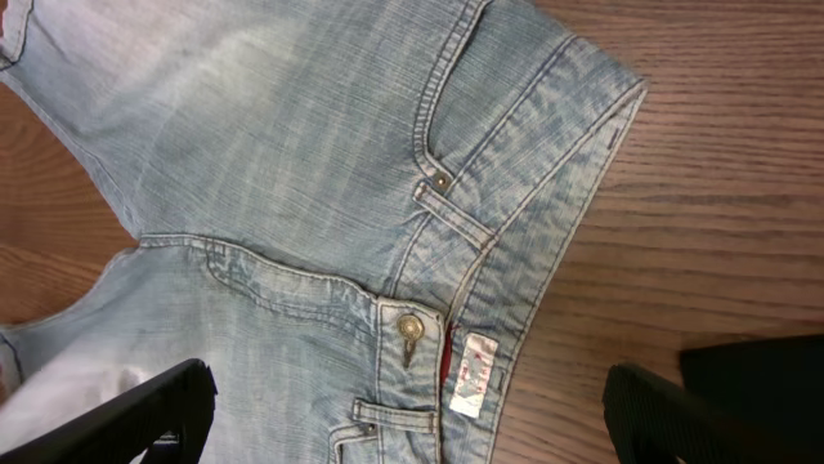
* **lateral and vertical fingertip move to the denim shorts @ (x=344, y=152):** 4.3 cm left and 0.3 cm up
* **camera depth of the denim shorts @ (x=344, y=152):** 27.4 cm
